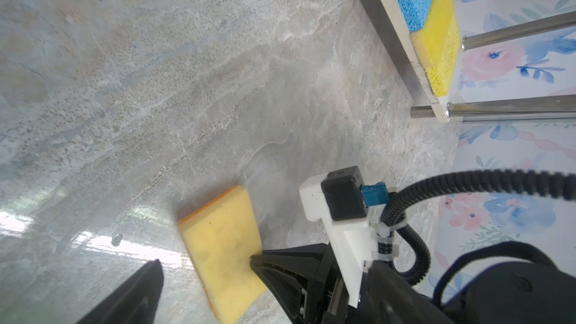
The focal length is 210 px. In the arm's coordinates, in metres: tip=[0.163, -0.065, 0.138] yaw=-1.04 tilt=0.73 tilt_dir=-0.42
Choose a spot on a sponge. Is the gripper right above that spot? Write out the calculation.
Sponge: at (219, 248)
Spot straight below the gripper: (179, 200)
Error right in the picture ≈ 0.029 m
Error up in the picture ≈ -0.043 m
Picture right, in the arm's axes = (cos(yaw), sin(yaw)) = (cos(-1.04), sin(-1.04)) = (0.506, -0.862)
Picture up, in the arm's axes = (-sin(yaw), cos(yaw)) = (0.862, 0.506)
Move = error right × picture right + error up × picture up = 0.029 × (0.506, -0.862) + (-0.043) × (0.862, 0.506) = (-0.022, -0.047) m
Target = tip + move = (0.163, -0.065) + (-0.022, -0.047) = (0.141, -0.112) m
Distance to move = √((-0.022)² + (-0.047)²) = 0.052 m
Lined up (within 0.02 m)? 0.052 ≥ 0.02, so no
